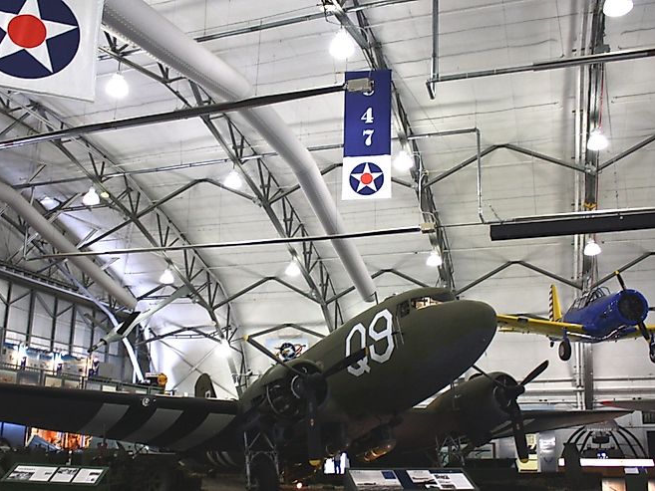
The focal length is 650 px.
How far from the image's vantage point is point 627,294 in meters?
20.3

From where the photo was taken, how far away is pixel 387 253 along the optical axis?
30313 mm

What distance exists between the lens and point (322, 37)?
19961 mm

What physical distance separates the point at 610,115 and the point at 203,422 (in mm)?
17214

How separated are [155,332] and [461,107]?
2198 cm

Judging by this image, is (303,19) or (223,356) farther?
(223,356)

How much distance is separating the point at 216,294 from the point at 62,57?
96.1ft

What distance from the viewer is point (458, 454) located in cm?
1321

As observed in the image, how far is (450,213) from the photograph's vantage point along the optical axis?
27.4 metres

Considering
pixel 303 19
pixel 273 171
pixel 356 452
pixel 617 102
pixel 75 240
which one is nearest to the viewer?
pixel 356 452

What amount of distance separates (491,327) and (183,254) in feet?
79.6

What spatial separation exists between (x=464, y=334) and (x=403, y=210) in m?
17.3

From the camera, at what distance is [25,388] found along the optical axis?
11203 millimetres

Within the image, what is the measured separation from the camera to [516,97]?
21886mm

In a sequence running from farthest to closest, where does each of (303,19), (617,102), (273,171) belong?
1. (273,171)
2. (617,102)
3. (303,19)

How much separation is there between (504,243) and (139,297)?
61.9 feet

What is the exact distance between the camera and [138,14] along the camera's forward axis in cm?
1318

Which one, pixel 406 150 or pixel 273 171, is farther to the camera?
pixel 273 171

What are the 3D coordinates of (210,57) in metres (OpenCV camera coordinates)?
(-2.78, -4.49, 15.47)

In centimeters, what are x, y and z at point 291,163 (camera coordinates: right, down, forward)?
(-110, -249, 1992)

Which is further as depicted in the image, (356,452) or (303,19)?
(303,19)

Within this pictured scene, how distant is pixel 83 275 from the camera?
109 ft

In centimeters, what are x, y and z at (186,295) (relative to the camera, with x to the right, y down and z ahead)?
(-694, 246, 3197)
